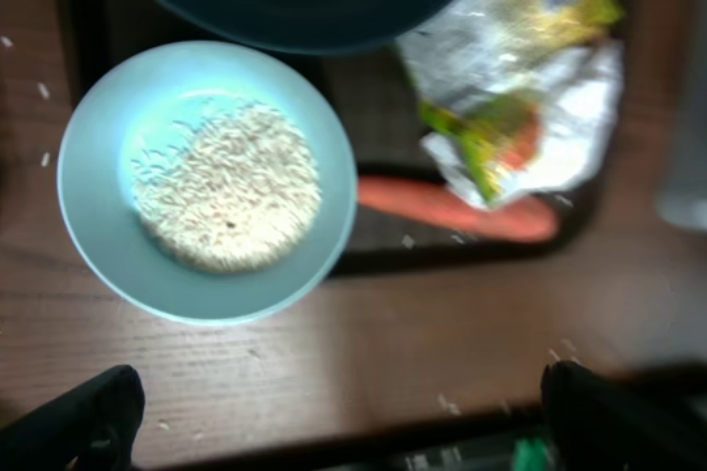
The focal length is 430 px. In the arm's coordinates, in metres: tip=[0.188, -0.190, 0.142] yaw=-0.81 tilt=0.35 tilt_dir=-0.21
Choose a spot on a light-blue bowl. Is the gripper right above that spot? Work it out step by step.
Light-blue bowl: at (147, 96)
Going straight down, the gripper lands at: (268, 237)
Gap right in the image ≈ -0.051 m
Gap up in the image ≈ 0.068 m
Image right, in the arm's axes = (cos(yaw), sin(yaw)) = (cos(-0.81), sin(-0.81)) = (0.689, -0.724)
Image up, in the arm's axes = (-sin(yaw), cos(yaw)) = (0.724, 0.689)
Move = gap right · image right + gap up · image up = -0.051 · (0.689, -0.724) + 0.068 · (0.724, 0.689) = (0.014, 0.084) m
Goal = tip + move = (0.188, -0.190) + (0.014, 0.084) = (0.202, -0.106) m
Distance to move = √(0.014² + 0.084²) = 0.085 m
Lined up (within 0.02 m)? 0.085 ≥ 0.02, so no
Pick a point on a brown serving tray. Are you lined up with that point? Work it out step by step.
Brown serving tray: at (111, 28)
Going straight down, the gripper lands at: (268, 237)
Gap right in the image ≈ -0.065 m
Gap up in the image ≈ 0.097 m
Image right, in the arm's axes = (cos(yaw), sin(yaw)) = (cos(-0.81), sin(-0.81)) = (0.689, -0.724)
Image up, in the arm's axes = (-sin(yaw), cos(yaw)) = (0.724, 0.689)
Move = gap right · image right + gap up · image up = -0.065 · (0.689, -0.724) + 0.097 · (0.724, 0.689) = (0.025, 0.114) m
Goal = tip + move = (0.188, -0.190) + (0.025, 0.114) = (0.213, -0.076) m
Distance to move = √(0.025² + 0.114²) = 0.117 m
Lined up (within 0.02 m)? 0.117 ≥ 0.02, so no
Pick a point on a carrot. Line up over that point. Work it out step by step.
Carrot: at (423, 202)
Going straight down, the gripper lands at: (268, 237)
Gap right in the image ≈ 0.084 m
Gap up in the image ≈ 0.016 m
Image right, in the arm's axes = (cos(yaw), sin(yaw)) = (cos(-0.81), sin(-0.81)) = (0.689, -0.724)
Image up, in the arm's axes = (-sin(yaw), cos(yaw)) = (0.724, 0.689)
Move = gap right · image right + gap up · image up = 0.084 · (0.689, -0.724) + 0.016 · (0.724, 0.689) = (0.069, -0.050) m
Goal = tip + move = (0.188, -0.190) + (0.069, -0.050) = (0.257, -0.240) m
Distance to move = √(0.069² + (-0.050)²) = 0.085 m
Lined up before the move (within 0.02 m)? 0.085 ≥ 0.02, so no
